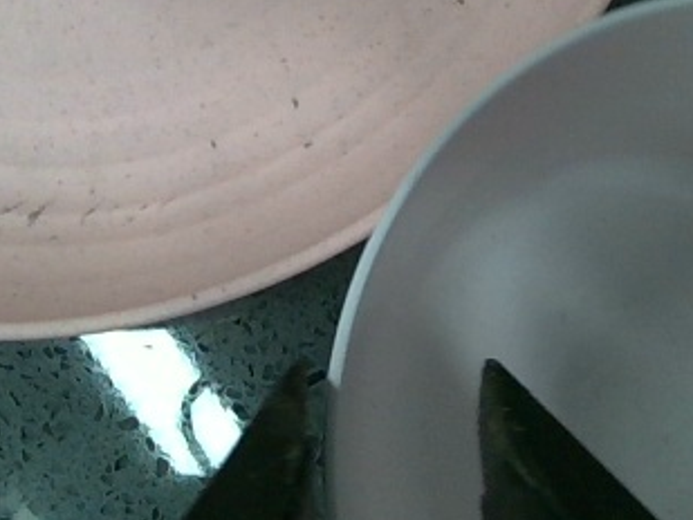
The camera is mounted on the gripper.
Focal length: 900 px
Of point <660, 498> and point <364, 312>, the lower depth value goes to point <364, 312>.
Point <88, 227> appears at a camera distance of 0.158 m.
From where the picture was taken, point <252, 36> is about 0.168 m away.
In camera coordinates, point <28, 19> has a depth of 0.166 m.
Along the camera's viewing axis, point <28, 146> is 0.163 m out.
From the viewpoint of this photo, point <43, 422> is 0.165 m away.
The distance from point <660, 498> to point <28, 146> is 0.128 m.
